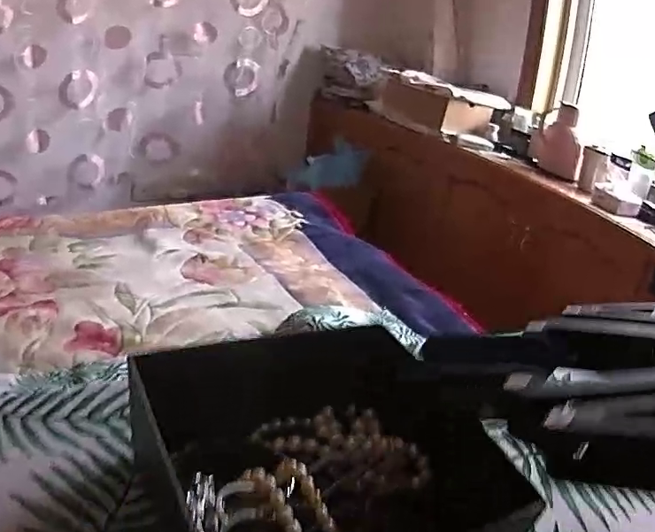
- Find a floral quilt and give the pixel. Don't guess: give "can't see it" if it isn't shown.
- (16, 293)
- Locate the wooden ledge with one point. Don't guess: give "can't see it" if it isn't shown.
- (494, 204)
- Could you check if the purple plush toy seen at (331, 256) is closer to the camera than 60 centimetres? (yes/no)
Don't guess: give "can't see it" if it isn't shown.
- can't see it
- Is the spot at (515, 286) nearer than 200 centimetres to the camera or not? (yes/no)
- yes
